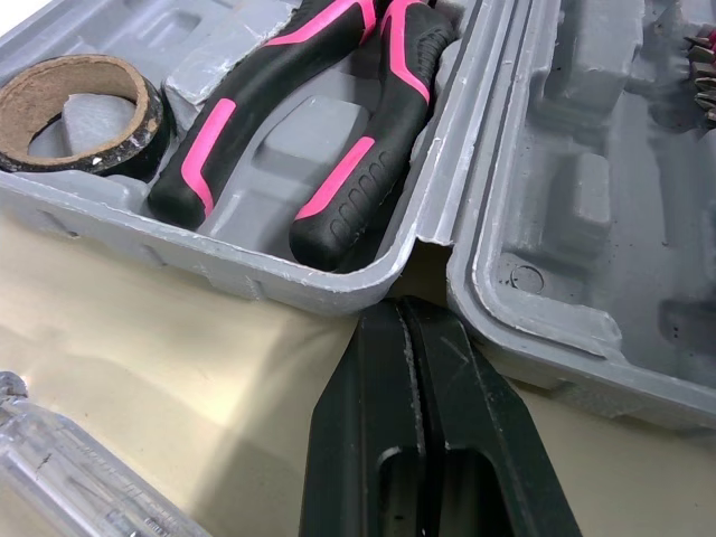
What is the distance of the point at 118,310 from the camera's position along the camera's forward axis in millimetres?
98

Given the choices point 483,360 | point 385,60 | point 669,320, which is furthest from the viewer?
point 385,60

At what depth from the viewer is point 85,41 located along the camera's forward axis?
0.123 meters

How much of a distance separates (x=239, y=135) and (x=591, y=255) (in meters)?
0.087

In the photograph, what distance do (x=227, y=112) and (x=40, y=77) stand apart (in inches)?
1.92

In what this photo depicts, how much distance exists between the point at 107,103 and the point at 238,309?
6.5 centimetres

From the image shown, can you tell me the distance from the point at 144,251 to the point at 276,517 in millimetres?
59

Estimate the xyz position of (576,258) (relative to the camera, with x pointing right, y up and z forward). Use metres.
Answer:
(0.049, 0.003, 0.100)

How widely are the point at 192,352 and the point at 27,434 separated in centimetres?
3.1

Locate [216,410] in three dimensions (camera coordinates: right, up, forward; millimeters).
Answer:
(-29, -28, 87)

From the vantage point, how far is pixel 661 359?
8.9cm

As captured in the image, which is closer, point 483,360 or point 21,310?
point 483,360

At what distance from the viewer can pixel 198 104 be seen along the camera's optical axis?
108 mm

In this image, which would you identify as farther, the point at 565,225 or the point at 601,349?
the point at 565,225

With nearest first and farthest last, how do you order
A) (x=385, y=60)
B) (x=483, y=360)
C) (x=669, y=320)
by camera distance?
1. (x=483, y=360)
2. (x=669, y=320)
3. (x=385, y=60)

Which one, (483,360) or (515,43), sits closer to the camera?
(483,360)

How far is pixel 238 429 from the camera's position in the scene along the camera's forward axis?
0.086m

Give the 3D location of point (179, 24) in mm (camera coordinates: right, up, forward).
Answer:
(-56, 76, 134)

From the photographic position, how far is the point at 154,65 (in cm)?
12.7

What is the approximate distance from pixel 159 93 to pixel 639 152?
0.128 m

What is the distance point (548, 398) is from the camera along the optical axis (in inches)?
3.45

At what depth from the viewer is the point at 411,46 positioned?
116mm

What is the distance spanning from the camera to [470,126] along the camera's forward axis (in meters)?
0.102
